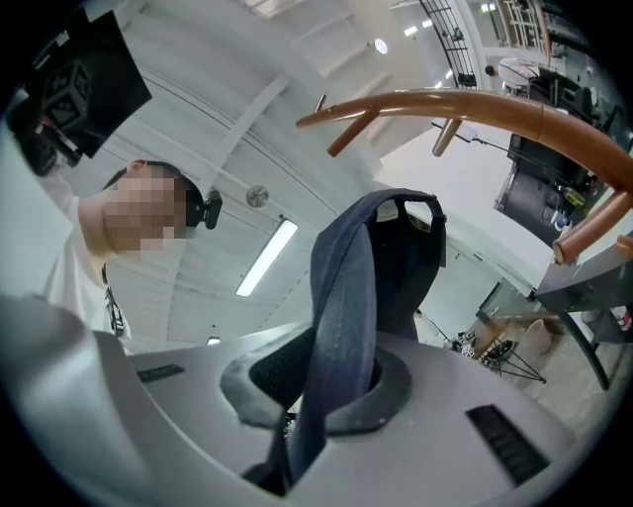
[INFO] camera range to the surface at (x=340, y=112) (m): 0.22
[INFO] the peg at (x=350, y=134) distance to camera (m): 0.19
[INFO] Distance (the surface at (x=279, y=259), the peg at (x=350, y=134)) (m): 2.20
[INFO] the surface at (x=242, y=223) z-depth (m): 1.69
